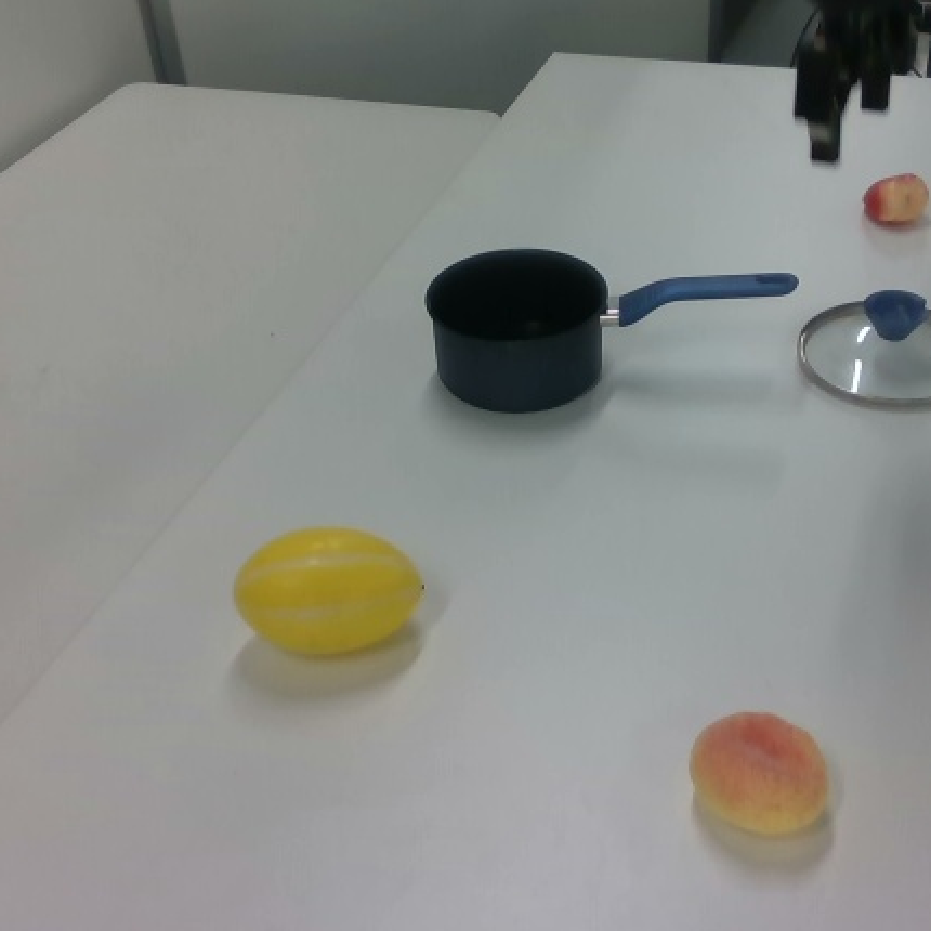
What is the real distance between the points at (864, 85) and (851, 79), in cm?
9.7
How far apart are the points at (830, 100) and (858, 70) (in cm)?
3.8
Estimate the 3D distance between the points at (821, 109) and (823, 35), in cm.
5.2
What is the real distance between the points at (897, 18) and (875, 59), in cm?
3.3
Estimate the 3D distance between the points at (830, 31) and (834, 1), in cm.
2.4
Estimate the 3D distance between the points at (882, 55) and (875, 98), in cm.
4.2
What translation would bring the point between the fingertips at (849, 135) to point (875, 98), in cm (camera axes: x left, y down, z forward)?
-2.6, -3.3, 1.8
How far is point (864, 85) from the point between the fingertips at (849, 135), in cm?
4.9
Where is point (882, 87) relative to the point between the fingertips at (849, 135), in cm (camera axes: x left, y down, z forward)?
-2.8, -3.9, 0.9
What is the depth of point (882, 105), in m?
1.042
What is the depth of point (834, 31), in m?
0.942
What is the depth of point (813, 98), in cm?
96.7
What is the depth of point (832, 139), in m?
0.978
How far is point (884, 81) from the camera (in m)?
1.029
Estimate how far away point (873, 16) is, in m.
0.963
